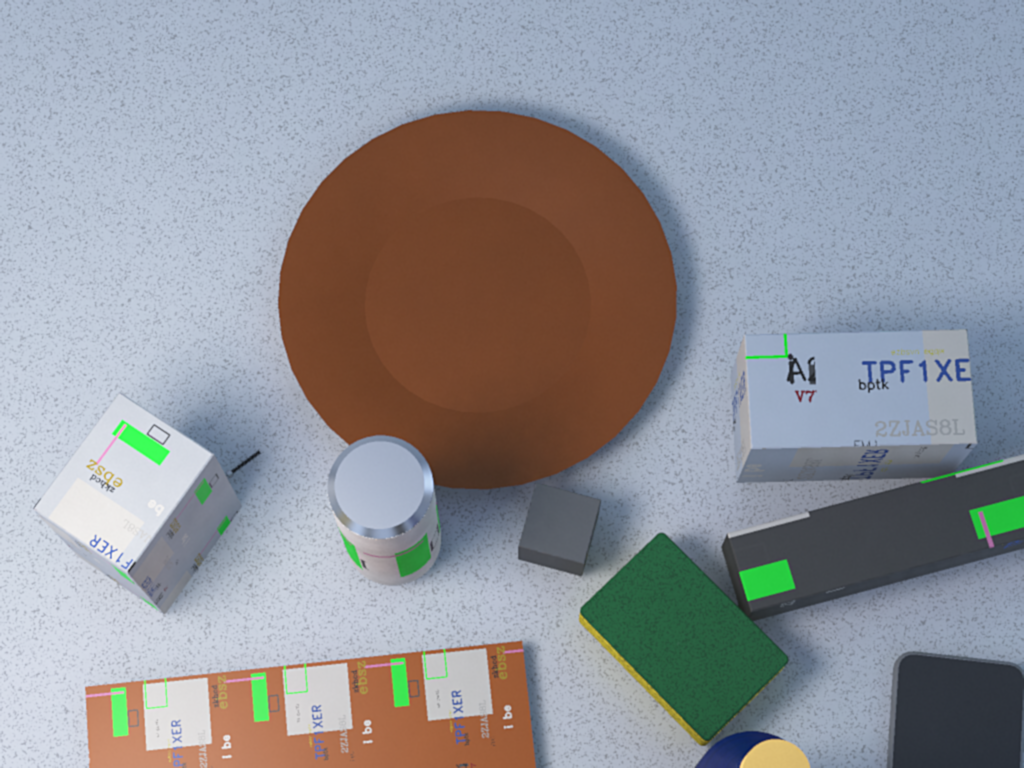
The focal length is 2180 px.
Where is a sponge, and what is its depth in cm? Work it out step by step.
Location: (682, 638)
Edge pixels: (616, 573), (747, 704)
Apparent size = √((747 − 616)² + (704 − 573)²) = 185 px
Actual size ≈ 9.9 cm
Depth = focal length × actual size / apparent size = 2180 × 9.9 / 185 = 116.7 cm
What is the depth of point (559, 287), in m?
1.253
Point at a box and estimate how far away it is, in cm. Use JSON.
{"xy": [140, 503], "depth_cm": 109.9}
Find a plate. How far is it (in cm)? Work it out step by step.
Location: (479, 296)
Edge pixels: (300, 215), (657, 379)
Apparent size = √((657 − 300)² + (379 − 215)²) = 393 px
Actual size ≈ 22.5 cm
Depth = focal length × actual size / apparent size = 2180 × 22.5 / 393 = 124.8 cm
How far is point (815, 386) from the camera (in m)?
1.159
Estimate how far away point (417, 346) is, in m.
1.244
